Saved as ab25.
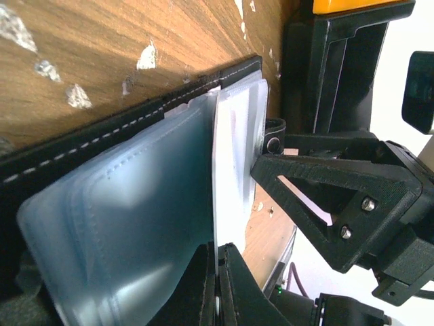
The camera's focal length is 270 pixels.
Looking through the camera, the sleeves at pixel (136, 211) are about seven centimetres away.
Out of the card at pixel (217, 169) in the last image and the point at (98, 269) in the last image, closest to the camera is the point at (98, 269) in the last image.
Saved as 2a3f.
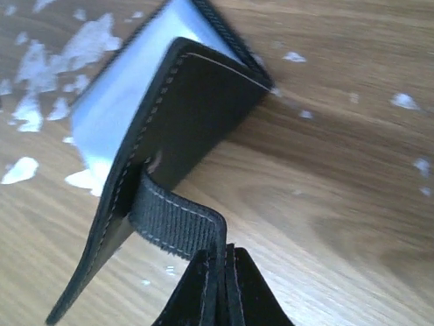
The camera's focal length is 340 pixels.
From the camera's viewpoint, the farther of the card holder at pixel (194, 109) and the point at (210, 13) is the point at (210, 13).
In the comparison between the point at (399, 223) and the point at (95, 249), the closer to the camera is the point at (95, 249).
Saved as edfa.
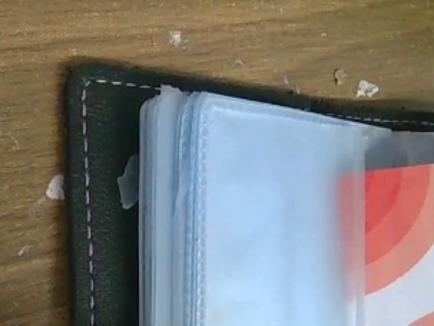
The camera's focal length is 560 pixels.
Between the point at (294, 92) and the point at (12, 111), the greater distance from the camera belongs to the point at (294, 92).
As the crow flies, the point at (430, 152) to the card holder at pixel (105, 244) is nine centimetres.
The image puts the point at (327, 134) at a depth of twelve centimetres.
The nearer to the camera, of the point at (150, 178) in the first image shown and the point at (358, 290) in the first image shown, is the point at (150, 178) in the first image shown.
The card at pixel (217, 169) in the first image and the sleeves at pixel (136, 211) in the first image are three centimetres apart.
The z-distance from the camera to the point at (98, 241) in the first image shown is six centimetres.
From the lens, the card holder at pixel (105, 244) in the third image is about ten centimetres away.
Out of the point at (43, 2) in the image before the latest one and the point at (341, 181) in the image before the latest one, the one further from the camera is the point at (43, 2) in the image before the latest one.
